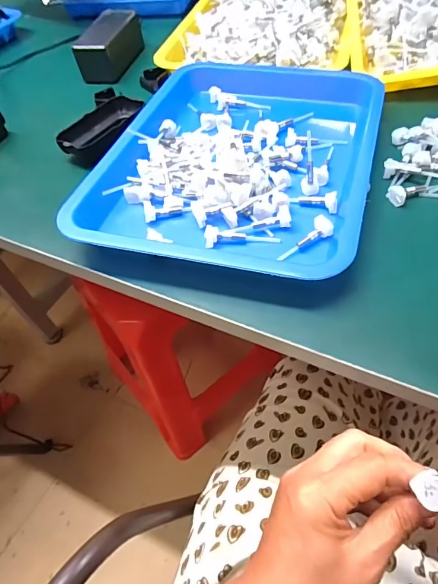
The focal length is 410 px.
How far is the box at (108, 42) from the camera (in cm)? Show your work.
Edges: (109, 9), (109, 84)
Actual size ~ 11.2 cm
Size in pixels = 84 - 9 = 75 px
Distance from the camera = focal length * actual size / size in pixels = 410 * 11.2 / 75 = 61.2 cm
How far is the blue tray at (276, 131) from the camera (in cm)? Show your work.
Edges: (60, 207), (365, 207)
Actual size ~ 31.9 cm
Size in pixels = 365 - 60 = 305 px
Distance from the camera = focal length * actual size / size in pixels = 410 * 31.9 / 305 = 42.9 cm
